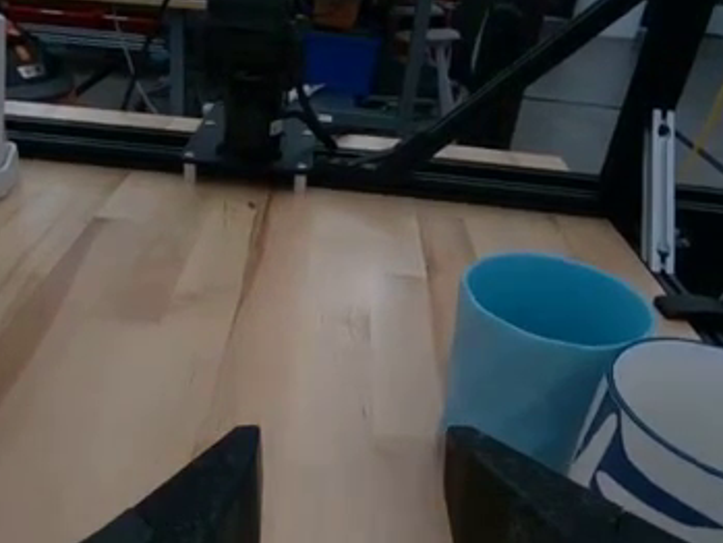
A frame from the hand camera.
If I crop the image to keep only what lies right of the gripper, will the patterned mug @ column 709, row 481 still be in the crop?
Yes.
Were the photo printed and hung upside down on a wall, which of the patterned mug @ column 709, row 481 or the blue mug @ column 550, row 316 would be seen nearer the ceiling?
The patterned mug.
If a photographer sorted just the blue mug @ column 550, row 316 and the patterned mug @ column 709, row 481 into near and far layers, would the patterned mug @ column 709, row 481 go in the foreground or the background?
The foreground.
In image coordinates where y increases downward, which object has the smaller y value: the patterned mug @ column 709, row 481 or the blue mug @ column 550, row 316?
The blue mug.
